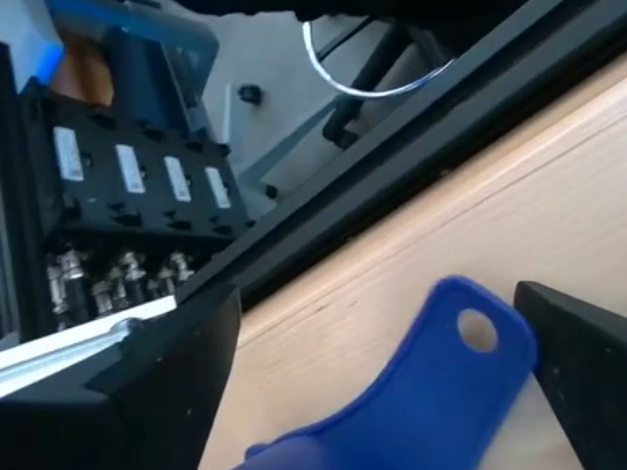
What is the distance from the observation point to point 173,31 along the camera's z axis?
30.87 inches

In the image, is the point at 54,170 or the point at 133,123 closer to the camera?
the point at 54,170

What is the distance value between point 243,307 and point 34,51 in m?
0.420

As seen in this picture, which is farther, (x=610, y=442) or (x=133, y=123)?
(x=133, y=123)

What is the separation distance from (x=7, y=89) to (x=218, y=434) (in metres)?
0.294

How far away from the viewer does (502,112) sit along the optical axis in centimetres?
11.5

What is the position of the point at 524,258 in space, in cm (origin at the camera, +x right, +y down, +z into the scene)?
(5.5, 0.6, 11.1)

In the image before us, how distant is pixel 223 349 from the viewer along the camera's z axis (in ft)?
0.318

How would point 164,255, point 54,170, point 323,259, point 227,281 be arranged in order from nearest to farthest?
point 323,259 < point 227,281 < point 54,170 < point 164,255

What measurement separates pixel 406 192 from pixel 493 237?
3.1 cm

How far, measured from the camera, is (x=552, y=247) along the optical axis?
0.353 ft

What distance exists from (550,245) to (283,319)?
3.70 inches

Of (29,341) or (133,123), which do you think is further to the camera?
(133,123)

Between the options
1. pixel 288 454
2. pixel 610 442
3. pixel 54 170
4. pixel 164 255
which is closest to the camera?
pixel 610 442

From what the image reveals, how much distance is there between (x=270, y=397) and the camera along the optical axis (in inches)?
6.42

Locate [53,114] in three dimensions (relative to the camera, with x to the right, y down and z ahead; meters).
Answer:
(-0.184, -0.086, 0.321)

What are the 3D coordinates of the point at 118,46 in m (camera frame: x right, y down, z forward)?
(-0.356, -0.345, 0.822)

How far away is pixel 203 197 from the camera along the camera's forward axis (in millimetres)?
398

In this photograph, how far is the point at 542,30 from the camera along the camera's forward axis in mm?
109

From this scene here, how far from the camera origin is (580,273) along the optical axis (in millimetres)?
103

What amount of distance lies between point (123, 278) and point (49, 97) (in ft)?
0.461

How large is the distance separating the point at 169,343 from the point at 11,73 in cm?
35.3

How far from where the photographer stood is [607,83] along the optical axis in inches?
4.03
